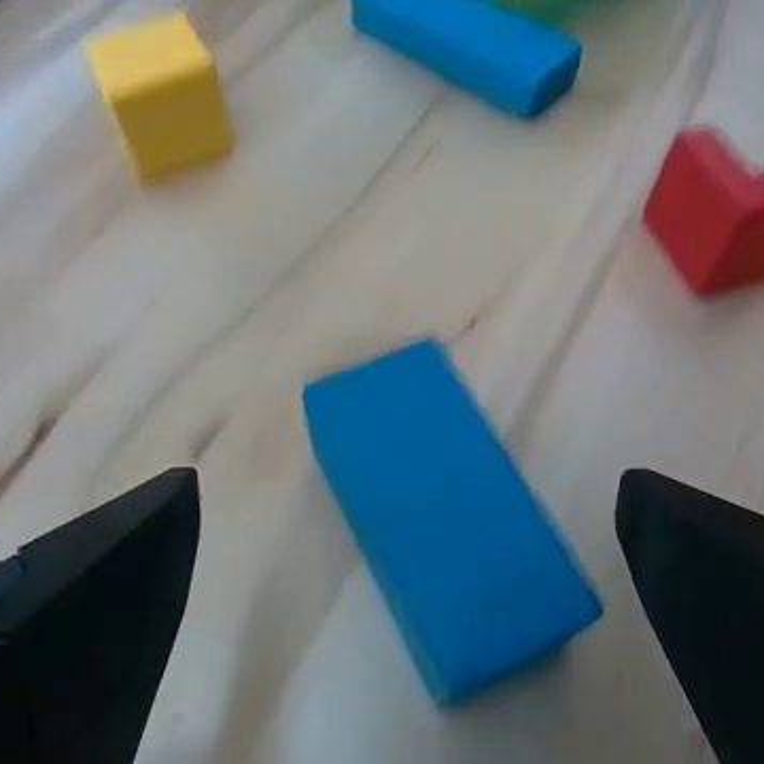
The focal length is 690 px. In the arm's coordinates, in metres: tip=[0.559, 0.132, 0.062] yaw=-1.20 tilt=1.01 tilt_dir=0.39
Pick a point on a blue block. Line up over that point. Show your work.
Blue block: at (484, 591)
Where the gripper would land: (409, 534)
Gap right in the picture ≈ 0.012 m
Gap up in the picture ≈ -0.010 m
Picture right, in the arm's axes = (cos(yaw), sin(yaw)) = (cos(-1.20), sin(-1.20)) = (0.362, -0.932)
Picture up, in the arm's axes = (-sin(yaw), cos(yaw)) = (0.932, 0.362)
Move = gap right × picture right + gap up × picture up = 0.012 × (0.362, -0.932) + (-0.010) × (0.932, 0.362) = (-0.005, -0.015) m
New position = tip + move = (0.559, 0.132) + (-0.005, -0.015) = (0.554, 0.117) m
Length of the move = √((-0.005)² + (-0.015)²) = 0.016 m
Lined up to begin with (within 0.02 m)? 0.016 < 0.02, so yes
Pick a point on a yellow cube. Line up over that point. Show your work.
Yellow cube: at (151, 60)
Where the gripper would land: (409, 534)
Gap right in the picture ≈ -0.063 m
Gap up in the picture ≈ 0.128 m
Picture right, in the arm's axes = (cos(yaw), sin(yaw)) = (cos(-1.20), sin(-1.20)) = (0.362, -0.932)
Picture up, in the arm's axes = (-sin(yaw), cos(yaw)) = (0.932, 0.362)
Move = gap right × picture right + gap up × picture up = -0.063 × (0.362, -0.932) + 0.128 × (0.932, 0.362) = (0.096, 0.105) m
New position = tip + move = (0.559, 0.132) + (0.096, 0.105) = (0.655, 0.237) m
Length of the move = √(0.096² + 0.105²) = 0.142 m
Lined up to begin with (within 0.02 m)? 0.142 ≥ 0.02, so no
